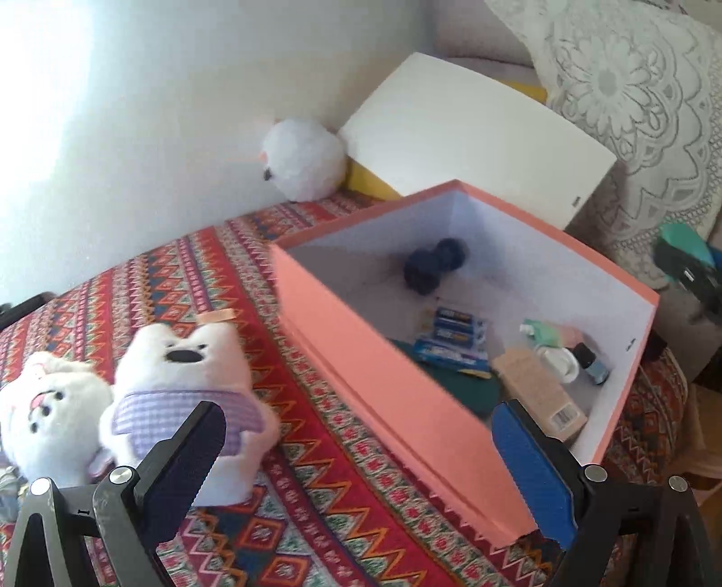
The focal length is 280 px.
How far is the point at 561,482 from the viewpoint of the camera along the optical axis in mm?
51

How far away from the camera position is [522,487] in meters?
0.068

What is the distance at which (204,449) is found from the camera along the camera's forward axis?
7.5 cm

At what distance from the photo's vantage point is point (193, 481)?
65 millimetres

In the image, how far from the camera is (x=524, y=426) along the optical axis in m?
0.077

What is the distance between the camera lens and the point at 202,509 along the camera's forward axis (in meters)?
0.169

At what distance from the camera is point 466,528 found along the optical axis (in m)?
0.172

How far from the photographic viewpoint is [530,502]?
61 millimetres

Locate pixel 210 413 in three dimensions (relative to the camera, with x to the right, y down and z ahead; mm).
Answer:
(-52, 39, 83)

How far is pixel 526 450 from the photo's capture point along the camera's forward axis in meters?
0.071
